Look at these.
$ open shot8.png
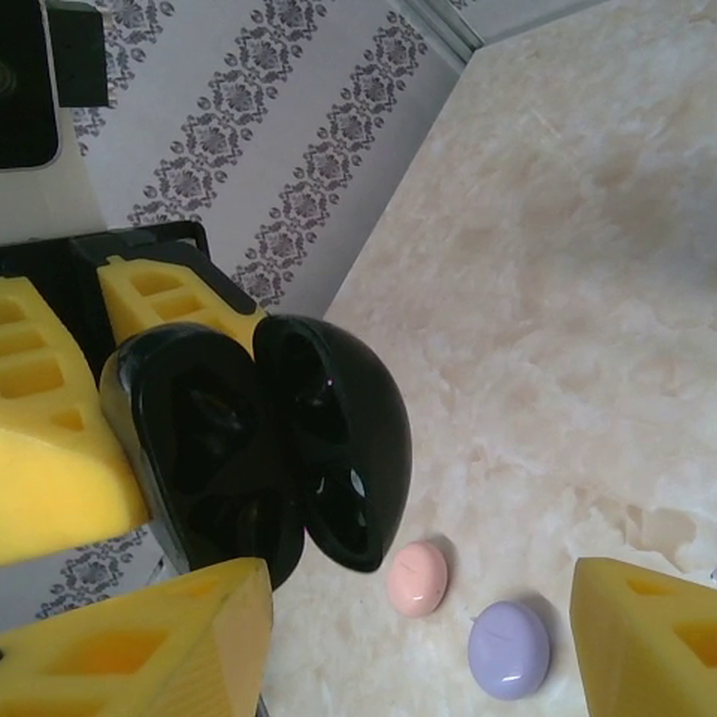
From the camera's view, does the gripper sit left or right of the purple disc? left
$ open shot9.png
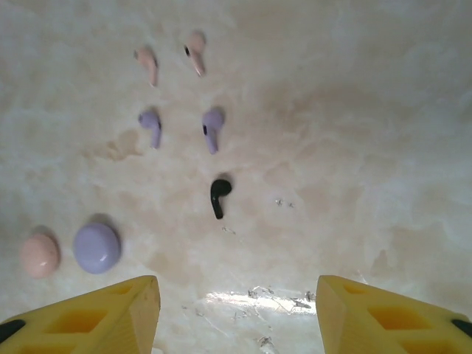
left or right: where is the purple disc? left
